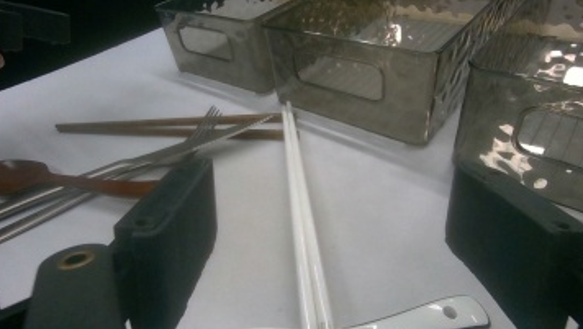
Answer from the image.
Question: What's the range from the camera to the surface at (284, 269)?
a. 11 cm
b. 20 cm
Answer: b

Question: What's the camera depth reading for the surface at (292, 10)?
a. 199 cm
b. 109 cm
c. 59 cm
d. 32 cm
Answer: d

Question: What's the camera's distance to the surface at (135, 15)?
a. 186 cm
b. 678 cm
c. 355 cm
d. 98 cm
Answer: d

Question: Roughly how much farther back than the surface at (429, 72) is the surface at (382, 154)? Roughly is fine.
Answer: 4 cm

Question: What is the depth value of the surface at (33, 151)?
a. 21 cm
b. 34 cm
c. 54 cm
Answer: b

